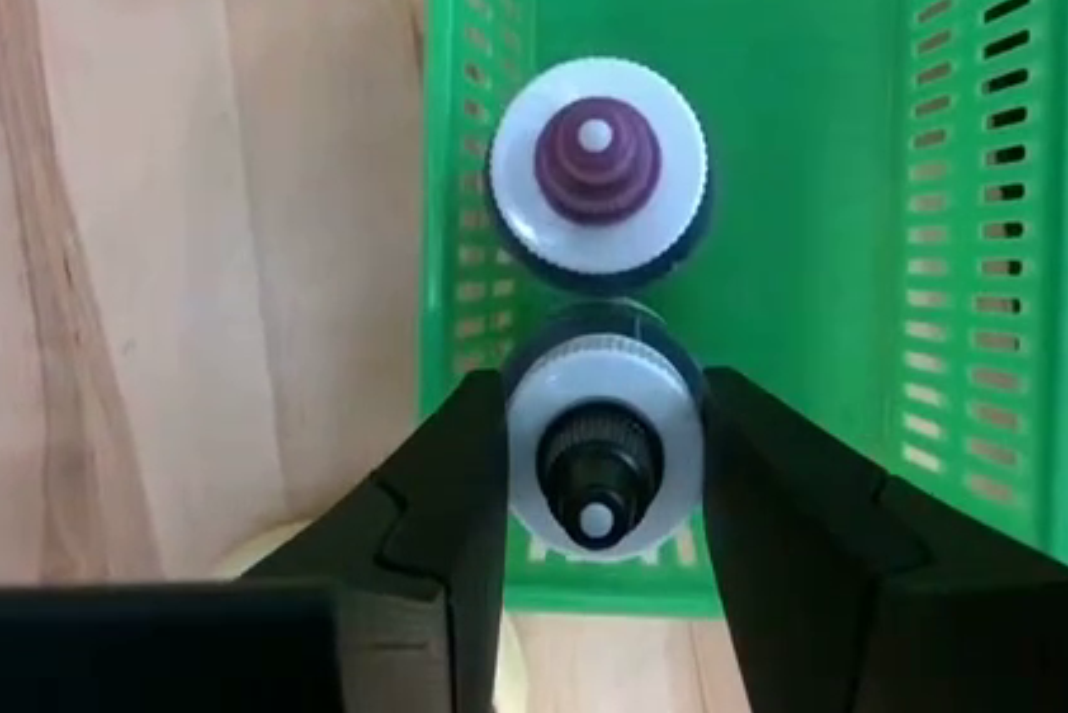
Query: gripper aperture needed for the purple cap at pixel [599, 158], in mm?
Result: 16mm
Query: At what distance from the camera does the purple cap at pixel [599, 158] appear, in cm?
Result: 10.4cm
